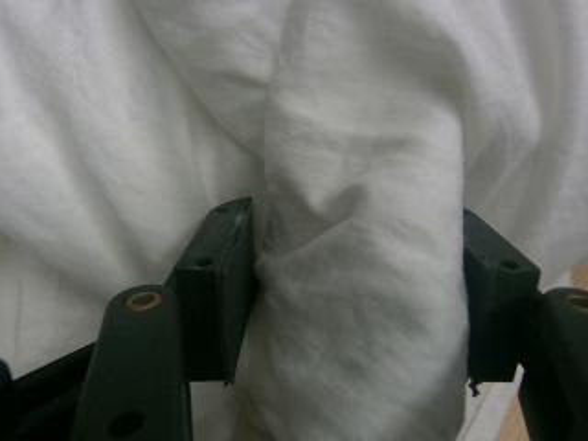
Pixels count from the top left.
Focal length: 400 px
Relative to the camera, pixel (87, 190) sits at a depth of 9.7 centimeters.
Seen from the camera, pixel (337, 348) lies at a depth of 7.6 centimeters.
Between pixel (557, 401) and pixel (285, 48), the one lying at greater depth is pixel (285, 48).
